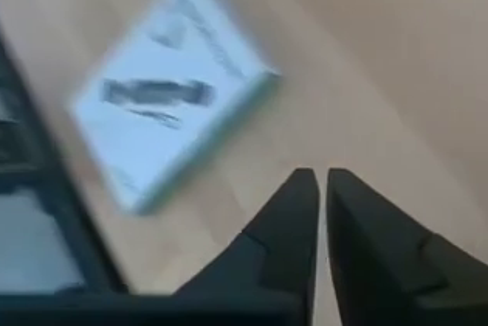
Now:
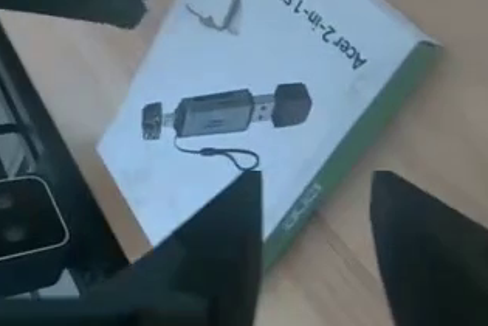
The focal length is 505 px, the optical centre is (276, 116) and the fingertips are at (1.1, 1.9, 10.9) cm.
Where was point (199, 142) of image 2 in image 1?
[143, 107]
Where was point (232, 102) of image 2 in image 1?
[170, 88]
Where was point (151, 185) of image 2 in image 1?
[106, 130]
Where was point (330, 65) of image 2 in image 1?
[225, 77]
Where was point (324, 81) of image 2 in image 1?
[222, 84]
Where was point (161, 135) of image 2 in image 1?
[116, 100]
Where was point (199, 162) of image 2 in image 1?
[139, 119]
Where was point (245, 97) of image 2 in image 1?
[177, 86]
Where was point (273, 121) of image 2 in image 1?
[192, 103]
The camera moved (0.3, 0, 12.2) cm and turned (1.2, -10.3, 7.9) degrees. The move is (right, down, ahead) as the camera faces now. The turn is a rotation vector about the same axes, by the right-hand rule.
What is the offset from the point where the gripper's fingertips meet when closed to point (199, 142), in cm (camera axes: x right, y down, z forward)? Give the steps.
In image 1: (143, 107)
Lens distortion: small
With the camera's turn undone = (143, 107) rotated by (-1.2, 10.3, -7.9) degrees = (237, 129)
Parallax in x = 237 - 199 = 38 px
Pixels from centre = 237 - 276 = -39 px
Depth = (focal length · move right - pixels from centre · move ahead) / parallax = (505 · 0.3 - (-39) · 12.2) / 38 = (151.5 - (-475.8)) / 38 = 627.3 / 38 = 16.5 cm
Right of the camera = (x - centre x) · depth / focal length = (199 - 276) · 16.5 / 505 = -2.5 cm
Down from the camera = (y - centre y) · depth / focal length = (142 - 116) · 16.5 / 505 = 0.8 cm
Offset = (right, down, depth) - fingertips = (-2.5, 0.8, 16.5) - (1.1, 1.9, 10.9) = (-3.6, -1.1, 5.6) cm
Between the fingers? no
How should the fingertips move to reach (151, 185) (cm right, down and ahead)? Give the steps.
In image 1: (106, 130)
Lens distortion: small
With the camera's turn undone = (106, 130) rotated by (-1.2, 10.3, -7.9) degrees = (206, 156)
Parallax in x = 206 - 151 = 55 px
Pixels from centre = 206 - 276 = -70 px
Depth = (focal length · move right - pixels from centre · move ahead) / parallax = (505 · 0.3 - (-70) · 12.2) / 55 = (151.5 - (-854)) / 55 = 1005.5 / 55 = 18.3 cm
Right of the camera = (x - centre x) · depth / focal length = (151 - 276) · 18.3 / 505 = -4.5 cm
Down from the camera = (y - centre y) · depth / focal length = (185 - 116) · 18.3 / 505 = 2.5 cm
Offset = (right, down, depth) - fingertips = (-4.5, 2.5, 18.3) - (1.1, 1.9, 10.9) = (-5.6, 0.6, 7.4) cm
Between the fingers? no
